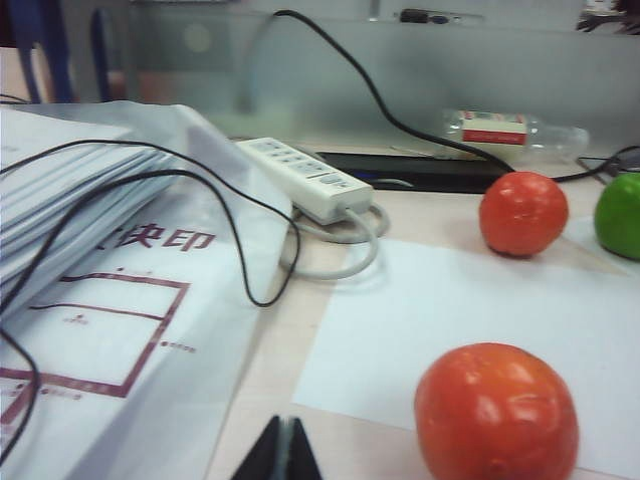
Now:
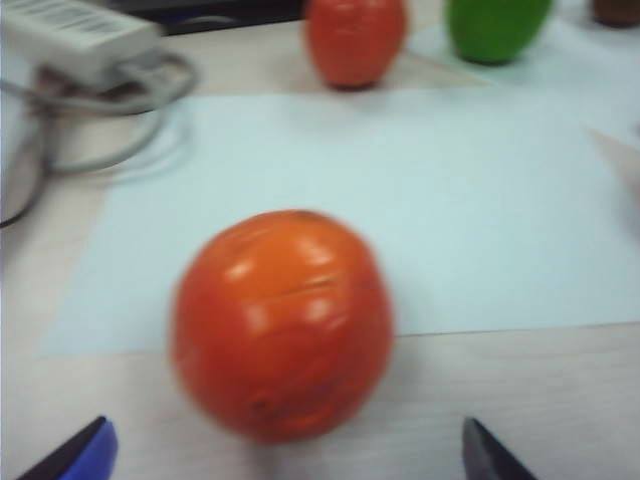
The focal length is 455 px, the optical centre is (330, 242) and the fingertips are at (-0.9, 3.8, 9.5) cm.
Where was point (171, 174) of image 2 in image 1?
[375, 293]
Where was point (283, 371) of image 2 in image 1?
[513, 450]
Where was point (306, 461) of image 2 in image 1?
out of view
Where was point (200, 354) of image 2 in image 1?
[450, 427]
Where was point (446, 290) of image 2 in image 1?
[600, 436]
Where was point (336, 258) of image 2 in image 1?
[548, 384]
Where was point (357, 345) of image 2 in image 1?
[561, 449]
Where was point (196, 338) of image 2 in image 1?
[446, 416]
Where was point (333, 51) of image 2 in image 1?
[504, 228]
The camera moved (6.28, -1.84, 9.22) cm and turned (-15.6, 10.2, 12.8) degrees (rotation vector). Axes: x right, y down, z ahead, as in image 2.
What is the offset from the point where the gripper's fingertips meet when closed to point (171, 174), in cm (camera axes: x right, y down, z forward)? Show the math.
In image 1: (375, 293)
Lens distortion: small
Corrected for the turn = (375, 293) rotated by (15.6, -10.2, -12.8) degrees = (290, 167)
Parallax in x = 290 - 171 = 119 px
Pixels from centre = 290 - 330 = -40 px
Depth = (focal length * move right - pixels from centre * move ahead) / parallax = (455 * 6.28 - (-40) * 9.22) / 119 = (2857.4 - (-368.8)) / 119 = 3226.2 / 119 = 27.1 cm
Right of the camera = (x - centre x) * depth / focal length = (171 - 330) * 27.1 / 455 = -9.5 cm
Down from the camera = (y - centre y) * depth / focal length = (174 - 242) * 27.1 / 455 = -4.1 cm
Offset = (right, down, depth) - fingertips = (-9.5, -4.1, 27.1) - (-0.9, 3.8, 9.5) = (-8.6, -7.9, 17.6) cm
If I closed now, would that point be between the fingertips? no
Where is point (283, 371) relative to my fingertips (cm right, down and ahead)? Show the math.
In image 1: (513, 450)
Lens distortion: small
Corrected for the turn = (513, 450) rotated by (15.6, -10.2, -12.8) degrees = (439, 277)
Parallax in x = 439 - 283 = 156 px
Pixels from centre = 439 - 330 = 109 px
Depth = (focal length * move right - pixels from centre * move ahead) / parallax = (455 * 6.28 - 109 * 9.22) / 156 = (2857.4 - 1004.98) / 156 = 1852.42 / 156 = 11.9 cm
Right of the camera = (x - centre x) * depth / focal length = (283 - 330) * 11.9 / 455 = -1.2 cm
Down from the camera = (y - centre y) * depth / focal length = (371 - 242) * 11.9 / 455 = 3.4 cm
Offset = (right, down, depth) - fingertips = (-1.2, 3.4, 11.9) - (-0.9, 3.8, 9.5) = (-0.3, -0.4, 2.4) cm
If I closed now, would that point be between the fingertips? no
